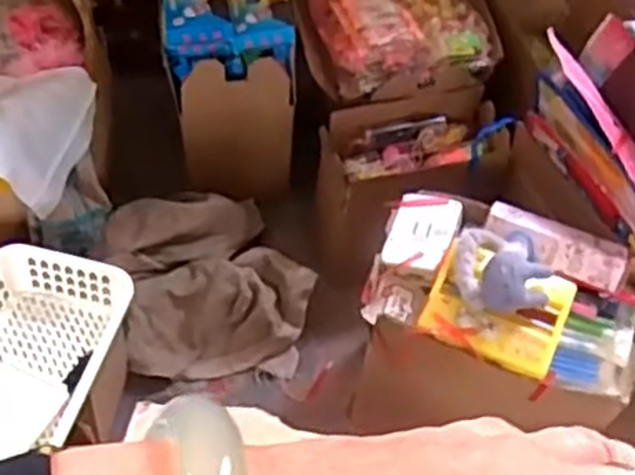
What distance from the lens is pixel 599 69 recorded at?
0.882 meters

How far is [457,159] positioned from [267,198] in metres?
0.261

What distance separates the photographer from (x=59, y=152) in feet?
2.680

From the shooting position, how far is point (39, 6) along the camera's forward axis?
3.088 feet

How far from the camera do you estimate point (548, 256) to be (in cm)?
78.0

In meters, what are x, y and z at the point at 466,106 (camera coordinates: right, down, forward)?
(0.174, -0.153, 1.035)

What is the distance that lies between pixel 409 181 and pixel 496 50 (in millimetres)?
205

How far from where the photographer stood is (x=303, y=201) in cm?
111.2

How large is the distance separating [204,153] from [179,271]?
15.3 cm

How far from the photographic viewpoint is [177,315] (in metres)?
0.954

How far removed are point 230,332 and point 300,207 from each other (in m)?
0.229

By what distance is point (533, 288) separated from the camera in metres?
0.739

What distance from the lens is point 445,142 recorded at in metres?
1.016

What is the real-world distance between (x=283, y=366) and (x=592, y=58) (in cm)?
45.4

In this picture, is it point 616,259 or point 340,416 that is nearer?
point 616,259

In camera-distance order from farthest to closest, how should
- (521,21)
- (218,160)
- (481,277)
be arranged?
(521,21) > (218,160) > (481,277)

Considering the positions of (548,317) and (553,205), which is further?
(553,205)

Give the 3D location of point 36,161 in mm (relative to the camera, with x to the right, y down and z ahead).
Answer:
(-255, -69, 791)

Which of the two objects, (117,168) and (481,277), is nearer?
(481,277)

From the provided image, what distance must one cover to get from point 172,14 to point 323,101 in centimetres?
19.4

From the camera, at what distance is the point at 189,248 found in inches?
38.65

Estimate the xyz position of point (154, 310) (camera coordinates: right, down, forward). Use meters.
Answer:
(-0.177, 0.080, 0.946)

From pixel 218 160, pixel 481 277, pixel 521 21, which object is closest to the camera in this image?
pixel 481 277
